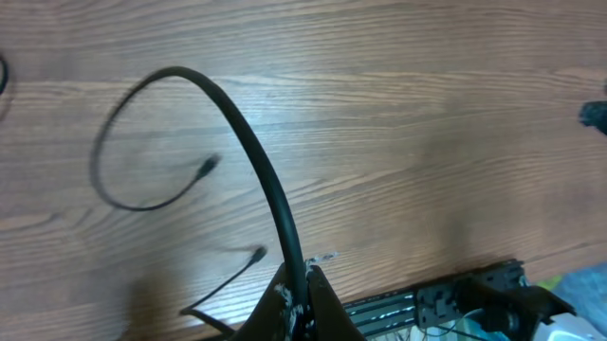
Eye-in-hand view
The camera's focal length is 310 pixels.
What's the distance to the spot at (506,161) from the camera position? about 596 mm
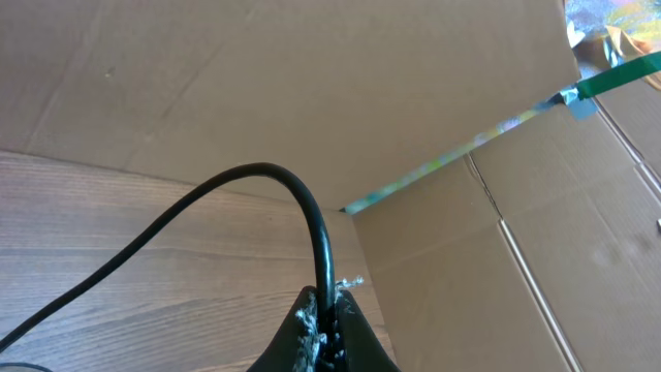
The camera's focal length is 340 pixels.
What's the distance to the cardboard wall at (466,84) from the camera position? about 704 mm
